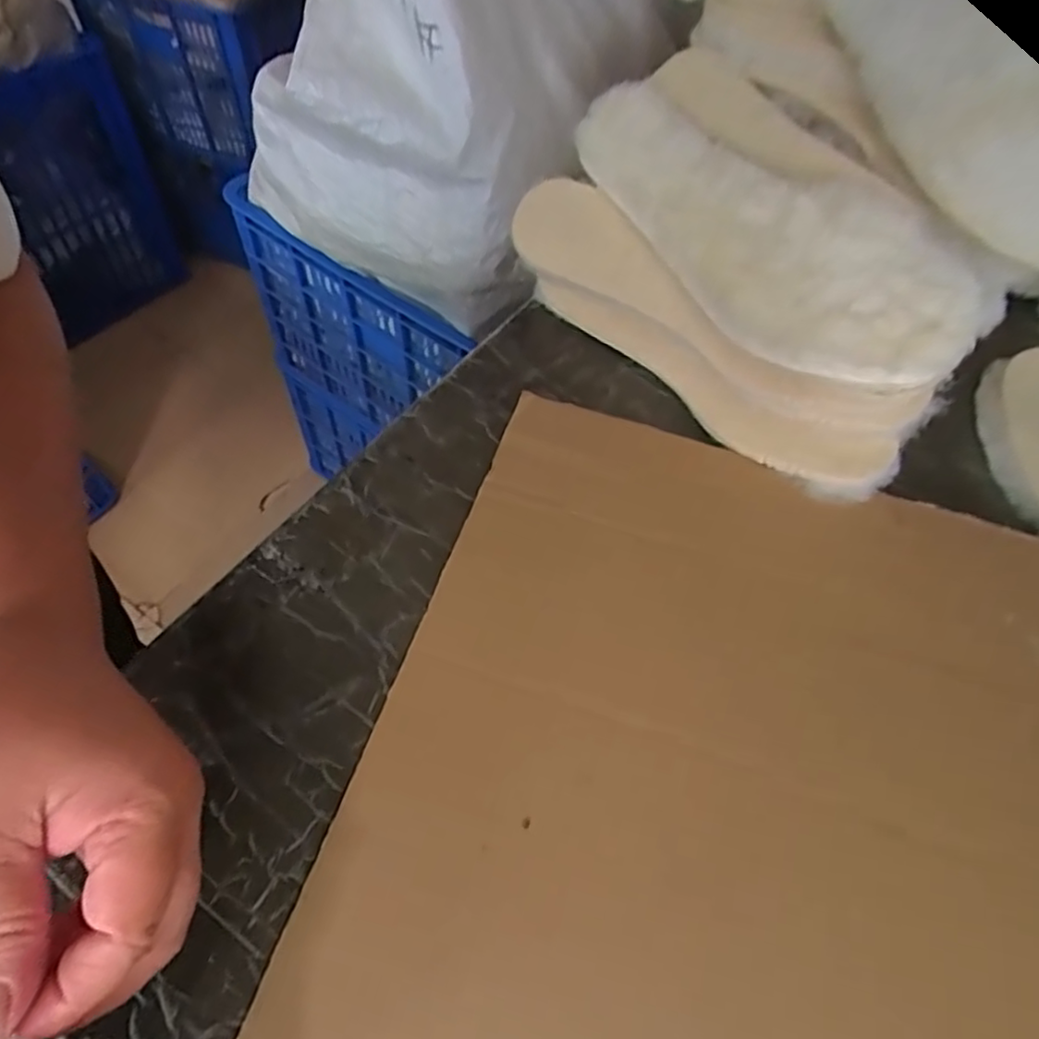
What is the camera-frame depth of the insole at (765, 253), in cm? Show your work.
Edge pixels: (577, 135), (998, 323)
Actual size across the view: about 28.0 cm
Apparent size = sqrt((998 - 577)^2 + (323 - 135)^2) = 461 px
Focal length: about 630 px
Distance = focal length * actual size / apparent size = 630 * 28.0 / 461 = 38.3 cm
